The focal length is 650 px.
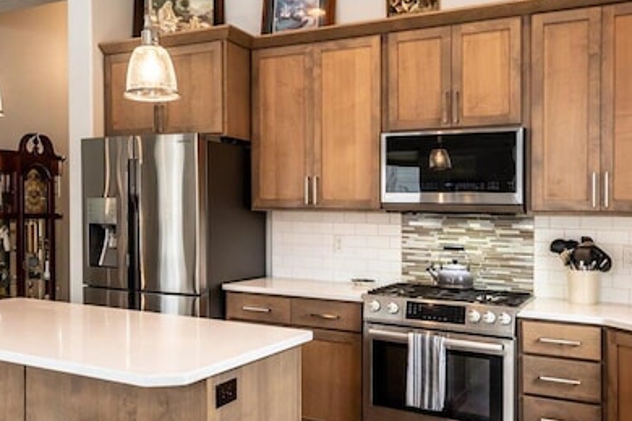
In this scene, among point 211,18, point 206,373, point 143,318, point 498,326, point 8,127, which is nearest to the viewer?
point 206,373

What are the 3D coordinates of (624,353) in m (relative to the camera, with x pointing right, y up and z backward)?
(1.35, -0.63, -3.00)

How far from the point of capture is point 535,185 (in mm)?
3497

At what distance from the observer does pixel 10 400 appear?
2293 millimetres

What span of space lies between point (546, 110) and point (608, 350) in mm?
1216

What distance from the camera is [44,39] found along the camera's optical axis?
6.05 m

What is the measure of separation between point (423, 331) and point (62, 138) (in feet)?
14.7

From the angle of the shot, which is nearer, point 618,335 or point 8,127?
point 618,335

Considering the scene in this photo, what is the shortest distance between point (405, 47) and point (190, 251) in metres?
1.71

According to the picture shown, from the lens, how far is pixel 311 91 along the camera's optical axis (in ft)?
13.3

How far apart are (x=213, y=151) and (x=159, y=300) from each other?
96cm

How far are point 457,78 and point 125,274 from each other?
2.28 metres

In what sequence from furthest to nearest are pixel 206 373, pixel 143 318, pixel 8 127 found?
pixel 8 127 > pixel 143 318 > pixel 206 373

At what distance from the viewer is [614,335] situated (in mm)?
3049

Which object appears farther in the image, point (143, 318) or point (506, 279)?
point (506, 279)

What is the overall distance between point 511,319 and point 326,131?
1.55 meters

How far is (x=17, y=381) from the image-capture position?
2276 millimetres

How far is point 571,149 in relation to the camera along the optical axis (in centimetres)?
343

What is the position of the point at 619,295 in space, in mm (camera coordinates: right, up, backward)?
(1592, -451, -3607)

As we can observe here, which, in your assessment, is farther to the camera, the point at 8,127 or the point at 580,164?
the point at 8,127

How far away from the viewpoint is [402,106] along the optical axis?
12.5 feet

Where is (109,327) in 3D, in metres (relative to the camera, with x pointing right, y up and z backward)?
(-0.79, -0.45, -2.43)

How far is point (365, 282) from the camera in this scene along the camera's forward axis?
420 centimetres
